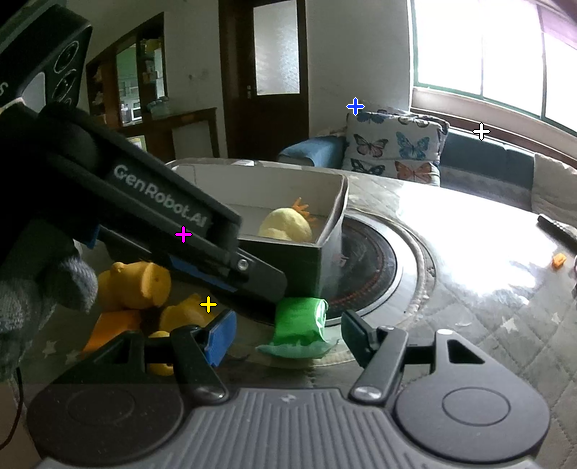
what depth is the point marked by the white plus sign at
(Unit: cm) 149.7 centimetres
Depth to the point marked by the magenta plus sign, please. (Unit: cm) 7.8 centimetres
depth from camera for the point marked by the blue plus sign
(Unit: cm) 170.1 centimetres
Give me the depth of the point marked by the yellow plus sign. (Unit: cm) 24.9 centimetres
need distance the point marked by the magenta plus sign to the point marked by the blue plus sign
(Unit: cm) 199.4 centimetres
